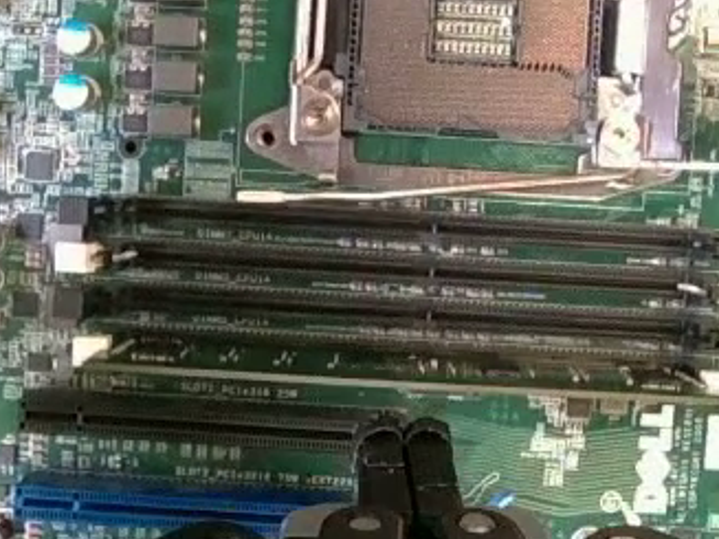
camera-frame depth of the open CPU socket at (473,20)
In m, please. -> 0.199 m
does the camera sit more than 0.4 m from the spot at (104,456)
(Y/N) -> N
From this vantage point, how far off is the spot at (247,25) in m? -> 0.200 m
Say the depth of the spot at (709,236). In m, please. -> 0.204 m
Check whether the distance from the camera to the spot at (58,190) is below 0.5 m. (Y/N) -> Y
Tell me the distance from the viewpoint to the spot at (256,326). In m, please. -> 0.204 m
